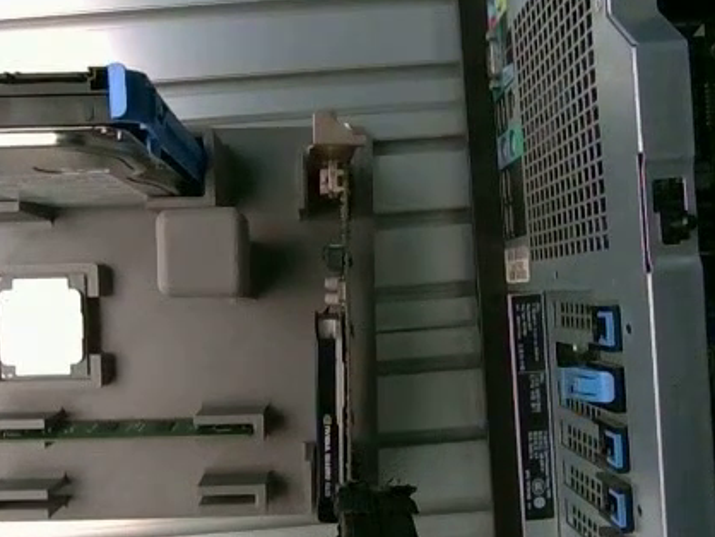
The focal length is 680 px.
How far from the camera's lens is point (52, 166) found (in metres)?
0.243

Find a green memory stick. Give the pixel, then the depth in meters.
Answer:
(125, 430), 0.334 meters

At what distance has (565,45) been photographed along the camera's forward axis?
0.256m

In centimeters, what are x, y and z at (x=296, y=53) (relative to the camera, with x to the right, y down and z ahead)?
(-3.3, -11.5, 37.1)

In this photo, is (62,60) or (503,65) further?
(62,60)

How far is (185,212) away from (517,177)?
0.172 m

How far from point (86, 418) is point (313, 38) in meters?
0.238

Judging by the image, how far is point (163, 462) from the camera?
0.351m

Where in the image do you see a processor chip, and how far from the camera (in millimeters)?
(41, 322), 338 millimeters

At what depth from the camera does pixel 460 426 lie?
14.44 inches

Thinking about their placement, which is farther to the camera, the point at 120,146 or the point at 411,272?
the point at 411,272

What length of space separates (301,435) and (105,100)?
0.210 meters

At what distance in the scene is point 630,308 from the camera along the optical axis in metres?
0.216

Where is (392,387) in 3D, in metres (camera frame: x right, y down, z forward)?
(0.019, 0.065, 0.366)

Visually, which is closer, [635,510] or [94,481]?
[635,510]

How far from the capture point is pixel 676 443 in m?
0.200

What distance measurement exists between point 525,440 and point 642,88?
20.6 centimetres

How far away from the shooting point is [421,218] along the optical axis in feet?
1.215

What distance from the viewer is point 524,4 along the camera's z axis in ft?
0.988
